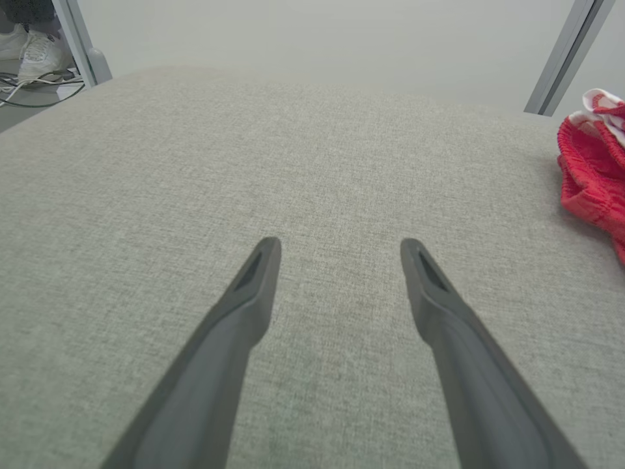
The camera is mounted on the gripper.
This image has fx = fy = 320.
How far away from the viewer does the surface at (597, 36) sit?
[A] 1204 mm
[B] 751 mm
[C] 292 mm
[D] 469 mm
[D]
Along the camera's viewing axis, how much farther is the surface at (512, 343) than the surface at (223, 384)?
[A] 65 mm
[B] 30 mm
[C] 138 mm
[D] 14 mm
[A]
Checking: how far is the surface at (353, 275) from the surface at (597, 36)?
[A] 668 mm
[B] 387 mm
[A]
farther from camera: the surface at (312, 141) than the surface at (353, 275)?
[A] Yes
[B] No
[A]
I need to know which of the surface at (71, 364) and the surface at (446, 307) is farther from the camera.
[A] the surface at (446, 307)
[B] the surface at (71, 364)
[B]
Measure the straight-line distance from the surface at (512, 343) to the surface at (446, 307).
[A] 159 mm
[B] 88 mm
[B]
